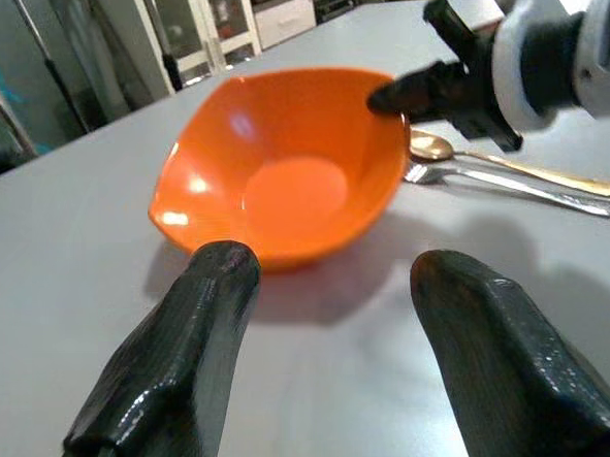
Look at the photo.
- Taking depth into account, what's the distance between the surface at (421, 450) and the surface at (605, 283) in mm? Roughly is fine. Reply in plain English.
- Straight line: 139 mm.
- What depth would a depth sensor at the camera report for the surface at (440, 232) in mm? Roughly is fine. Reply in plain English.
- Depth: 284 mm.
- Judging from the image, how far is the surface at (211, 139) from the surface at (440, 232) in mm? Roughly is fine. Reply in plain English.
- Roughly 198 mm in a straight line.
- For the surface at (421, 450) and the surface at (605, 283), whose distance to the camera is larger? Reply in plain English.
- The surface at (605, 283), I'd say.
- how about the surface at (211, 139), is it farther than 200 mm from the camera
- Yes.
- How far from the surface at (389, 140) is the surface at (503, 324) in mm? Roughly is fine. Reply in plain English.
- roughly 246 mm
